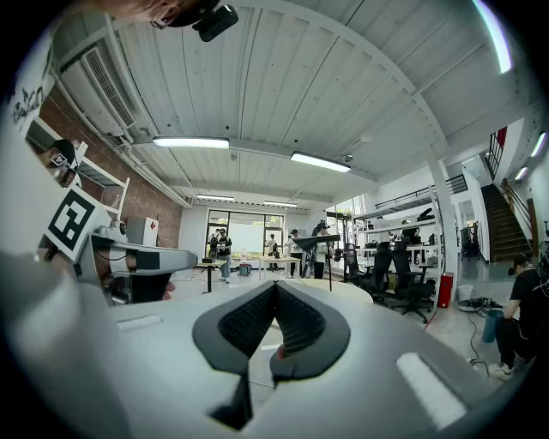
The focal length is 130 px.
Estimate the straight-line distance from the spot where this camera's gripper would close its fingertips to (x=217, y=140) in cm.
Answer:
171.2

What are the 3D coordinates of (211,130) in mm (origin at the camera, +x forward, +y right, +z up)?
(1492, -913, 1239)

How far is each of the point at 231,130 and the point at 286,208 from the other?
3.310m

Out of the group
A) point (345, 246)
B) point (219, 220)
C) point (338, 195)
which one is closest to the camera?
point (345, 246)

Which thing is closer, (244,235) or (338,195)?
(338,195)

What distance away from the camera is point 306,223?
470.4cm

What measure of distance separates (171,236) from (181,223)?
615mm

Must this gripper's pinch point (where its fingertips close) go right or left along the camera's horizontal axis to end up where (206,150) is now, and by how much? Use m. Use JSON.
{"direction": "left", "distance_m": 1.198}

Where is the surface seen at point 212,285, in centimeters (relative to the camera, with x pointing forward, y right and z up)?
(248.3, -141.1, -146.1)

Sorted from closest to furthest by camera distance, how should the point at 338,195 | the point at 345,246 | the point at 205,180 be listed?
the point at 345,246 → the point at 205,180 → the point at 338,195

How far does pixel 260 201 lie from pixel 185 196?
262.9 centimetres

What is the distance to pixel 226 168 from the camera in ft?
8.146

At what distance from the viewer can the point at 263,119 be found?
1.385 metres

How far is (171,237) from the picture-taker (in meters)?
3.519

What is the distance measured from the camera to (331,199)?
3.856 metres

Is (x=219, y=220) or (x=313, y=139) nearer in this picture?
(x=313, y=139)

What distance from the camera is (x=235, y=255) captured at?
421.6 cm

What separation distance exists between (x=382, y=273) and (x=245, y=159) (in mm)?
2868

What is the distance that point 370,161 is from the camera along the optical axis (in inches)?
79.17

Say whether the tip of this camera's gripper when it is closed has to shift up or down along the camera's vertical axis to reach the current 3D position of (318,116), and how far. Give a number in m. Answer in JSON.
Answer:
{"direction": "up", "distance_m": 1.311}

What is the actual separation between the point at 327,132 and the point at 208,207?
4136 millimetres

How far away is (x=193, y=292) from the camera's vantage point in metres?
2.012

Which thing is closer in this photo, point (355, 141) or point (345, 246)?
point (355, 141)

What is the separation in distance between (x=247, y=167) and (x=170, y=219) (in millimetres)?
3069

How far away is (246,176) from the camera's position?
2.806 m

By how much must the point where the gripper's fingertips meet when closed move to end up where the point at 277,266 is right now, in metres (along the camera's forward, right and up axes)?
(4.297, 0.030, -1.602)

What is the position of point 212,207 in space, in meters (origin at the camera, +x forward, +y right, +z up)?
(4.218, -2.241, 0.395)
